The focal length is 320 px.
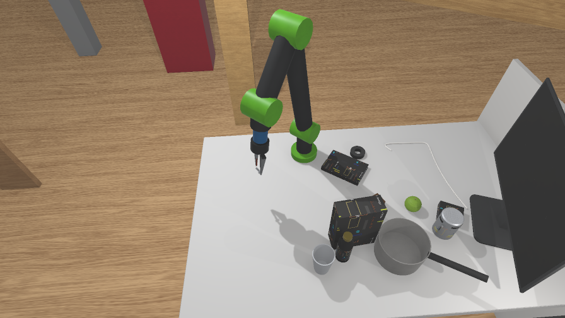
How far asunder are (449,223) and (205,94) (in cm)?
223.4

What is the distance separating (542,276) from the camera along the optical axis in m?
0.874

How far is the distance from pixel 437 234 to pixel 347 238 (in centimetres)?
38.7

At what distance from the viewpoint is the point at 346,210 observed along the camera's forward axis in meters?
0.996

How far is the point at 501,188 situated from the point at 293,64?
3.017 feet

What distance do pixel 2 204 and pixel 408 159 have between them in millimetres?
2461

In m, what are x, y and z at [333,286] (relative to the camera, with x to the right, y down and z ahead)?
(0.172, 0.425, 1.058)

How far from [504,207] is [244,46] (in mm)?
1612

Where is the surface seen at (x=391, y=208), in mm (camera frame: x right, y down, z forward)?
(433, 196, 1253)

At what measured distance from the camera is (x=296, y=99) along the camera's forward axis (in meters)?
1.137

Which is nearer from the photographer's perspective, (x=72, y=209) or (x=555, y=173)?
(x=555, y=173)

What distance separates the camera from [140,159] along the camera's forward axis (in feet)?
7.442

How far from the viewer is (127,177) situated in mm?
2163

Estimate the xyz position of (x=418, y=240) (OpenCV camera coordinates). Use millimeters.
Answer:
(484, 291, 1127)

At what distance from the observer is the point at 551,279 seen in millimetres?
1058

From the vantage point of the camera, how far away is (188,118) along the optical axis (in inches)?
100.71

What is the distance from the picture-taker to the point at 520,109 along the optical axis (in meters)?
1.312

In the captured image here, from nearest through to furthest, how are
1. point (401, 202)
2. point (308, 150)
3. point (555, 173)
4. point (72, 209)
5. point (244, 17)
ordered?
point (555, 173) → point (401, 202) → point (308, 150) → point (244, 17) → point (72, 209)

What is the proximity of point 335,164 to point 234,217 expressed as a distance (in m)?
0.487

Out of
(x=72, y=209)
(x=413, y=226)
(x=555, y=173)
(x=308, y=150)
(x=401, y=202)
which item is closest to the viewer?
(x=555, y=173)

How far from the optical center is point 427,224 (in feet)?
3.944

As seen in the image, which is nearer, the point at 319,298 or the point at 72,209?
the point at 319,298
